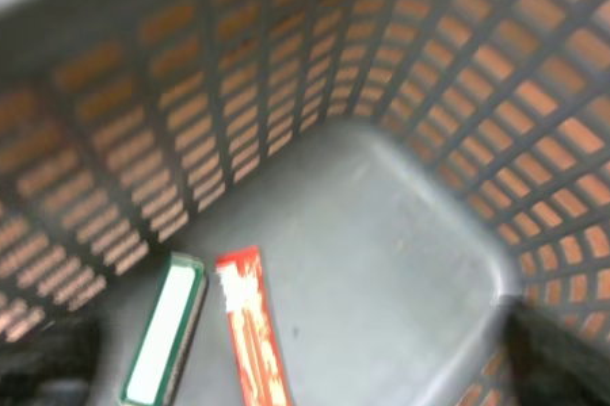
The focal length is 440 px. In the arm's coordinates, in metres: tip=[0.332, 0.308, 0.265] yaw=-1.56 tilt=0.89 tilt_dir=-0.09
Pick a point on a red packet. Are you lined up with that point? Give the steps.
Red packet: pixel (240, 267)
Spot straight below the gripper: (259, 352)
Error right in the picture ≈ -0.018 m
Error up in the picture ≈ 0.061 m
Picture right, in the arm's axes = (cos(yaw), sin(yaw)) = (cos(-1.56), sin(-1.56)) = (0.011, -1.000)
Picture up, in the arm's axes = (-sin(yaw), cos(yaw)) = (1.000, 0.011)
Move = error right * picture right + error up * picture up = -0.018 * (0.011, -1.000) + 0.061 * (1.000, 0.011) = (0.061, 0.019) m
Goal = tip + move = (0.332, 0.308) + (0.061, 0.019) = (0.393, 0.327) m
Length of the move = sqrt(0.061^2 + 0.019^2) = 0.064 m
Lined up (within 0.02 m)? 0.064 >= 0.02, so no
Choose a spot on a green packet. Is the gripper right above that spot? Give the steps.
Green packet: pixel (159, 359)
Spot straight below the gripper: (259, 352)
Error right in the picture ≈ -0.067 m
Error up in the picture ≈ -0.006 m
Picture right, in the arm's axes = (cos(yaw), sin(yaw)) = (cos(-1.56), sin(-1.56)) = (0.011, -1.000)
Picture up, in the arm's axes = (-sin(yaw), cos(yaw)) = (1.000, 0.011)
Move = error right * picture right + error up * picture up = -0.067 * (0.011, -1.000) + (-0.006) * (1.000, 0.011) = (-0.007, 0.067) m
Goal = tip + move = (0.332, 0.308) + (-0.007, 0.067) = (0.325, 0.375) m
Length of the move = sqrt((-0.007)^2 + 0.067^2) = 0.067 m
Lined up (within 0.02 m)? 0.067 >= 0.02, so no
